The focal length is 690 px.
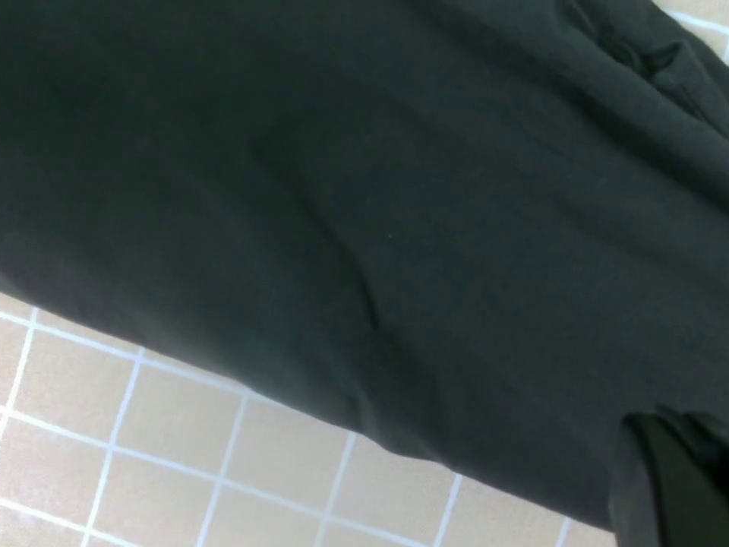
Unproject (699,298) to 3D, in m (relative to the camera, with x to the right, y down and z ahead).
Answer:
(0.128, 0.009, 0.257)

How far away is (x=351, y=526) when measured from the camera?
290mm

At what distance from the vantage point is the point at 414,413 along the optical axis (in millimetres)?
274

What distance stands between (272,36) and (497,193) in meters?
0.11

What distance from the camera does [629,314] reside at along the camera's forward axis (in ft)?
0.86

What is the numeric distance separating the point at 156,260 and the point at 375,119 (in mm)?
103

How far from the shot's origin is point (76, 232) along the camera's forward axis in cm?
28.3

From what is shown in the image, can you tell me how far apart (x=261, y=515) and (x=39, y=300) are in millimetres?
128

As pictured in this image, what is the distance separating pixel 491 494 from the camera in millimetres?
282

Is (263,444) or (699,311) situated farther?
(263,444)

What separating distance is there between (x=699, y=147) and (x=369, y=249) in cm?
13.1

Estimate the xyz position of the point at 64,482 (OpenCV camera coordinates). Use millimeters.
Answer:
(-129, 90, 307)

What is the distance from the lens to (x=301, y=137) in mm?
280

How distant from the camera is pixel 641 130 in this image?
25.4 cm

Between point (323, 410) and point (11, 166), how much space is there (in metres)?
0.16

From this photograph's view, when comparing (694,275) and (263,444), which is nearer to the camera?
(694,275)

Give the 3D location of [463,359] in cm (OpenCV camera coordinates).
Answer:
(4.0, 3.4, 27.2)

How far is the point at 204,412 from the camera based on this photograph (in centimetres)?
29.7

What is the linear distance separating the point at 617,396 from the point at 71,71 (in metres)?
0.25

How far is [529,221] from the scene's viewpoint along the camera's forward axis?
268 millimetres
